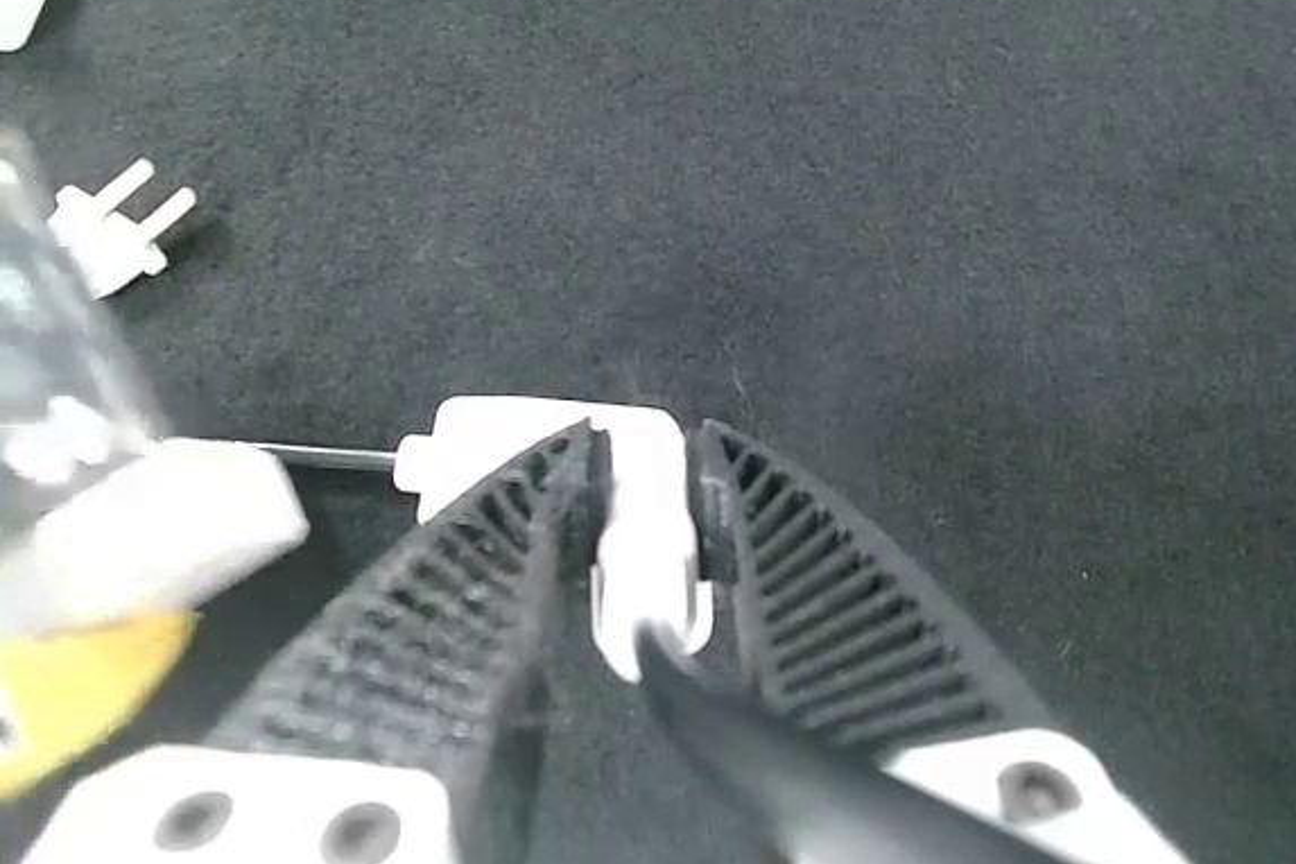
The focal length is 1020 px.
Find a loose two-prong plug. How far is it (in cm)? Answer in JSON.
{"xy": [114, 227], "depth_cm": 21.7}
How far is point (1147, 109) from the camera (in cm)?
24.5
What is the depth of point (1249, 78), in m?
0.247
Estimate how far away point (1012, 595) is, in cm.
20.7
